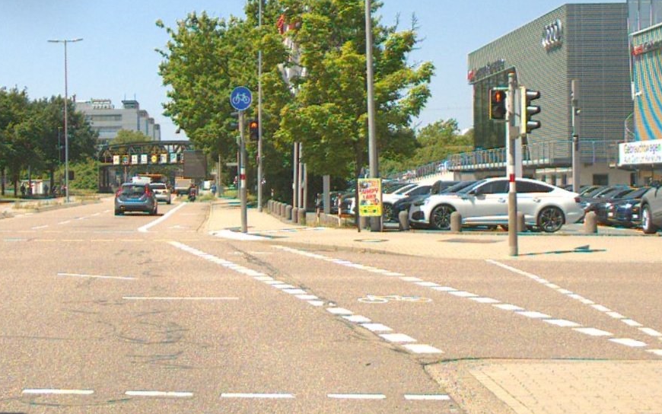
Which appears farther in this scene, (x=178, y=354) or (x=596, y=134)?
(x=596, y=134)

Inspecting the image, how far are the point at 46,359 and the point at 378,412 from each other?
10.9 feet

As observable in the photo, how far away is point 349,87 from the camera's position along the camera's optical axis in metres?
32.6

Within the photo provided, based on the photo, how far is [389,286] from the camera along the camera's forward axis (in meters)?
16.3

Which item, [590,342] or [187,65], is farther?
[187,65]

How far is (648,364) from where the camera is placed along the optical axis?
989 centimetres

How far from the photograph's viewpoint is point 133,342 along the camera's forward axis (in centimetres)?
1092

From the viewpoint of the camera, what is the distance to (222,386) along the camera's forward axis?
28.7 ft

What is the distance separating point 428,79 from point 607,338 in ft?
72.4

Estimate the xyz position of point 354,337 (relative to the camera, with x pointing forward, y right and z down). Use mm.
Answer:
(11404, 207, 1141)

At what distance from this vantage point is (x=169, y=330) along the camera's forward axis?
11.9 m

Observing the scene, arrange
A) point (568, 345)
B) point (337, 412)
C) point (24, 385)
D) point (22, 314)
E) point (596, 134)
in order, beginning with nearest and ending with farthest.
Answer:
point (337, 412)
point (24, 385)
point (568, 345)
point (22, 314)
point (596, 134)

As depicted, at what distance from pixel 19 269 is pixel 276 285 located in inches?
210

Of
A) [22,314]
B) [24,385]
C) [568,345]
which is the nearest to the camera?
[24,385]

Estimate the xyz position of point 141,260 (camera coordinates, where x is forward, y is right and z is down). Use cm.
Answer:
(2167, -337, 91)

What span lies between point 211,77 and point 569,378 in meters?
55.0

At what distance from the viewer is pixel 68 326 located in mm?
11879

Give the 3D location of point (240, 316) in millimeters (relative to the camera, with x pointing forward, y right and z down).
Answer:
(12831, -951, 1096)

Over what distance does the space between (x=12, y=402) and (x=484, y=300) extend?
25.1ft

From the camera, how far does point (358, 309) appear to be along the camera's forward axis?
1361 cm

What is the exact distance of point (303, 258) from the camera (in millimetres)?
21678

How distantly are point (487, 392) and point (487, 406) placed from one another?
0.44m
